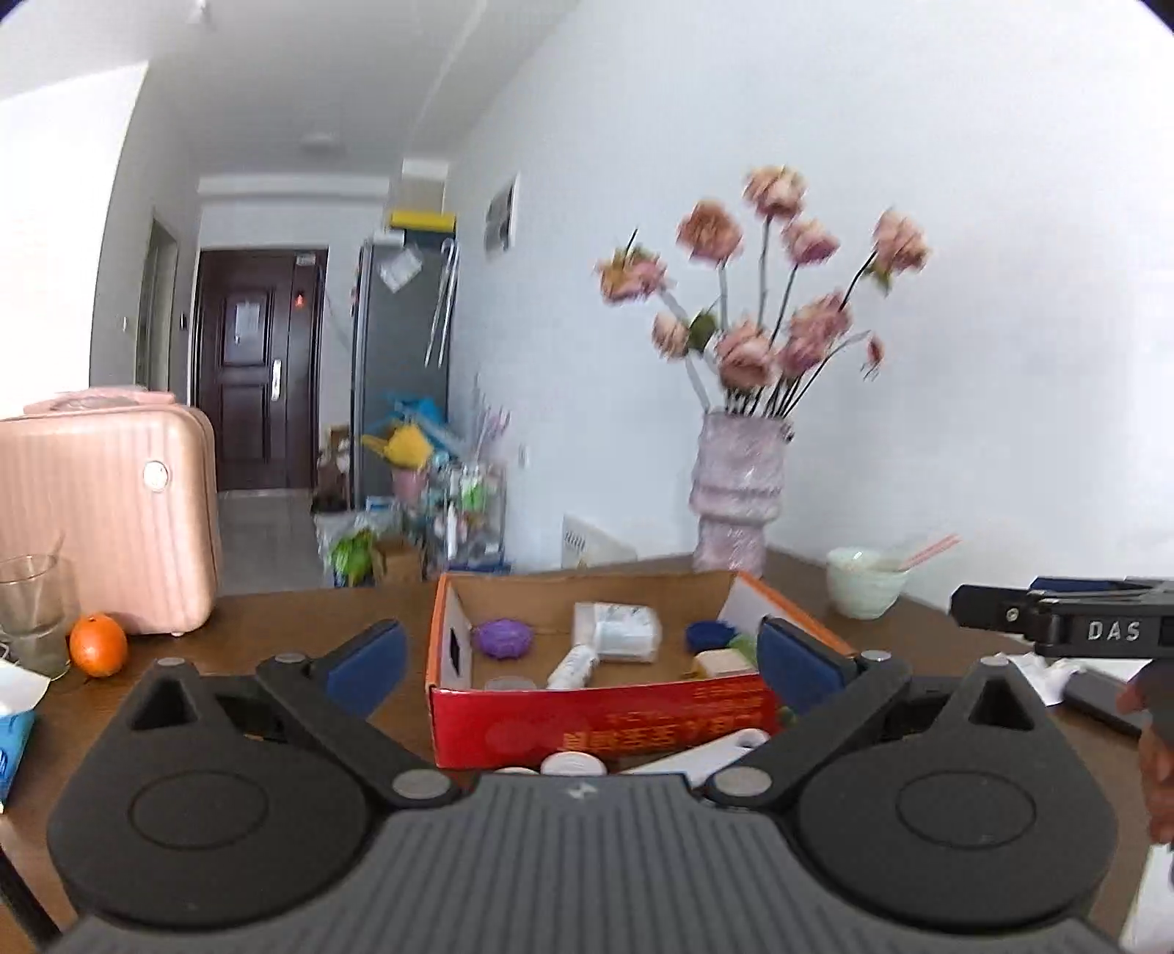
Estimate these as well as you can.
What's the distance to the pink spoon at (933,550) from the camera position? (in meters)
0.599 m
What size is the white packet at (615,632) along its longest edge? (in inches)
3.3 in
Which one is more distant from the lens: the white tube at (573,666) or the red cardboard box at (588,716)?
the white tube
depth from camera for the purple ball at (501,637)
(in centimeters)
51.5 cm
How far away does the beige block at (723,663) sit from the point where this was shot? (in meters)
0.456 m
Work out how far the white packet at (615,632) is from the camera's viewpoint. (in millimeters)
505 mm
